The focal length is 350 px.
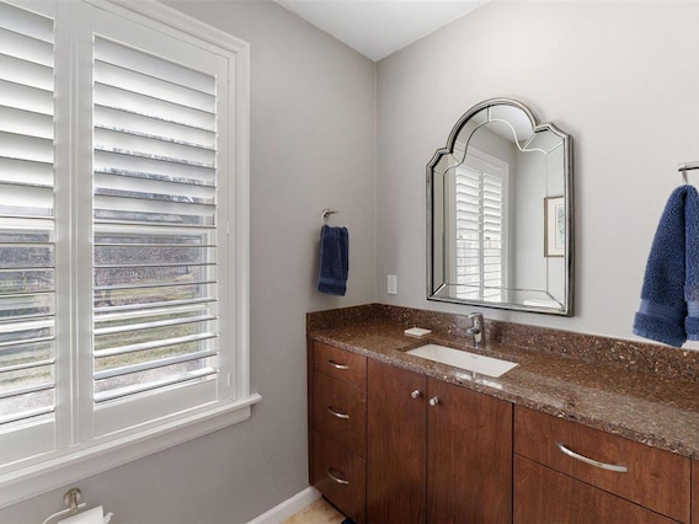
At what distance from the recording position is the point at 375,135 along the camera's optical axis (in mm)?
2288

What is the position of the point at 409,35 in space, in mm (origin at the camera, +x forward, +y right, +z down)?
(2007, 339, -1302)

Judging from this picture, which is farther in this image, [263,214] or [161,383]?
[263,214]

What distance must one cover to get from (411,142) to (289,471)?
6.46 ft

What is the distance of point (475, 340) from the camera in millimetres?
1695

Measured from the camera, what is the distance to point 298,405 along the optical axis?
188cm

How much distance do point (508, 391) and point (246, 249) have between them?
3.93 feet

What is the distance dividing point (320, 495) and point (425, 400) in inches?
42.1

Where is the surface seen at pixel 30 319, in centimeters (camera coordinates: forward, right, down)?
(110, -103, 18)

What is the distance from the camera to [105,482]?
1264 mm

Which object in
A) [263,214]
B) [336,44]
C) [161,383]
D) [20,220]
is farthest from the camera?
[336,44]

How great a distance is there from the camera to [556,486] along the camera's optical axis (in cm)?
105

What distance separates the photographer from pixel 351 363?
1661 millimetres

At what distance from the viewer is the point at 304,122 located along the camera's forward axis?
1.88 meters

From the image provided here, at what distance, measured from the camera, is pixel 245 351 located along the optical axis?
161 cm

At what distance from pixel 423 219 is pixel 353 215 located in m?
0.42

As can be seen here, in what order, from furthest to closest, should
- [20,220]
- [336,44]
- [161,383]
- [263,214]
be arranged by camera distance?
1. [336,44]
2. [263,214]
3. [161,383]
4. [20,220]

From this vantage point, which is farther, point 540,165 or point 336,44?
point 336,44

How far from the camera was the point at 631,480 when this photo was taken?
0.92m

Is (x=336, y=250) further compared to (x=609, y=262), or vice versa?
(x=336, y=250)

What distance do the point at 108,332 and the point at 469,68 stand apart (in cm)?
204

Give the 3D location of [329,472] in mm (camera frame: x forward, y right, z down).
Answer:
(1817, -109, 1100)

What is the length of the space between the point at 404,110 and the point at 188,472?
2.19 m
